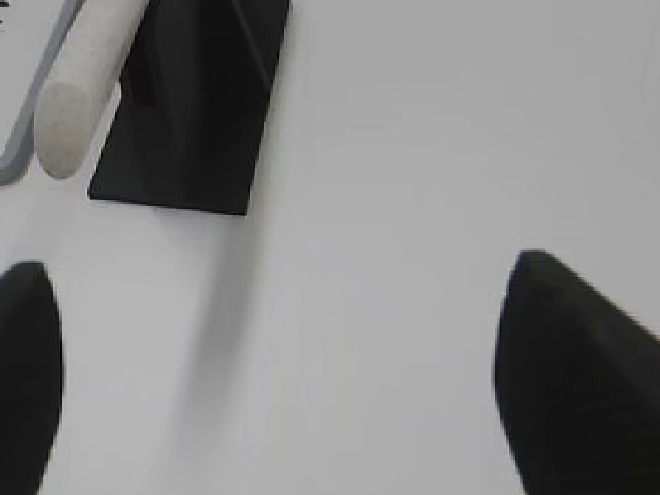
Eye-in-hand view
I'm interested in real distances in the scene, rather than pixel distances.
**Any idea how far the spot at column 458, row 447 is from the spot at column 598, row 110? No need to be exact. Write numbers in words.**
Twenty centimetres.

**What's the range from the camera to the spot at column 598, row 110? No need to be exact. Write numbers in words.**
Forty-five centimetres.

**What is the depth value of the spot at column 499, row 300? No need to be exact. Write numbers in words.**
Thirty-nine centimetres.

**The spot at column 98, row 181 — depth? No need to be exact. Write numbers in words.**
Forty-two centimetres.

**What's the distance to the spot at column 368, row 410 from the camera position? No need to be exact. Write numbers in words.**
Thirty-six centimetres.

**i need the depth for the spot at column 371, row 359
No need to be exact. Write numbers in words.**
Thirty-eight centimetres.

